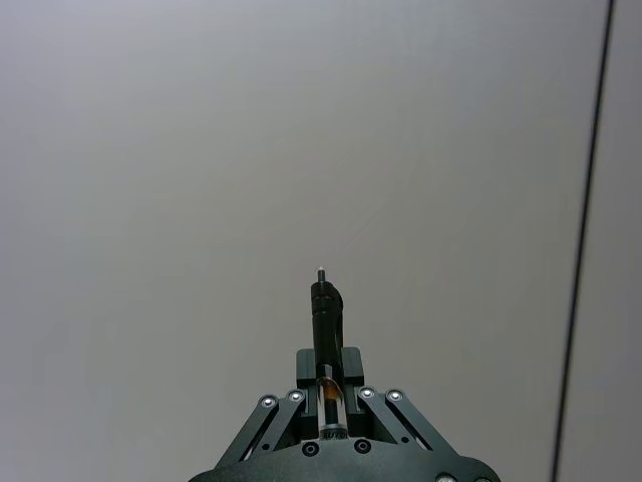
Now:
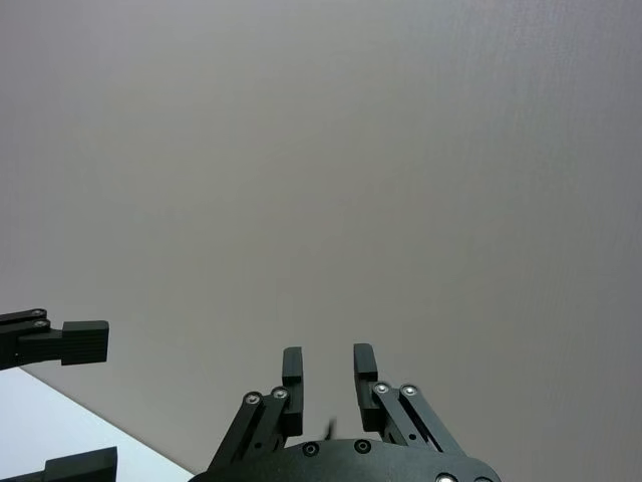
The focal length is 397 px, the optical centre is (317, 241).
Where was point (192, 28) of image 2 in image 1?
[59, 120]
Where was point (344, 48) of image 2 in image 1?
[192, 153]
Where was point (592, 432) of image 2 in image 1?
hidden
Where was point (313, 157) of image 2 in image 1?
[172, 244]
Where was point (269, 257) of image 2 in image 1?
[141, 331]
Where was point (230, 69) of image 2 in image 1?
[97, 162]
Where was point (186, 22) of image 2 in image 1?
[53, 114]
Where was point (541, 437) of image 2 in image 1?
hidden
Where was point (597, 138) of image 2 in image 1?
[373, 239]
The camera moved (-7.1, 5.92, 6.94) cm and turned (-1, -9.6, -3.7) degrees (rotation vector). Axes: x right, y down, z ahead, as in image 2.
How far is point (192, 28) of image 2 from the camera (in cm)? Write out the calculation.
Same point in image 1: (59, 120)
Lens distortion: small
With the camera's turn undone = (59, 120) rotated by (1, 9.6, 3.7) degrees = (151, 110)
Parallax in y = 110 - 28 = 82 px
Pixels from centre = 110 - 241 = -131 px
Depth = (focal length * move down - pixels from centre * move ahead) / parallax = (397 * 5.92 - (-131) * 6.94) / 82 = (2350.24 - (-909.14)) / 82 = 3259.38 / 82 = 39.7 cm
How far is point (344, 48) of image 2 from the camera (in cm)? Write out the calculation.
Same point in image 1: (192, 153)
Lens distortion: small
With the camera's turn undone = (192, 153) rotated by (1, 9.6, 3.7) degrees = (268, 143)
Parallax in y = 143 - 48 = 95 px
Pixels from centre = 143 - 241 = -98 px
Depth = (focal length * move down - pixels from centre * move ahead) / parallax = (397 * 5.92 - (-98) * 6.94) / 95 = (2350.24 - (-680.12)) / 95 = 3030.36 / 95 = 31.9 cm
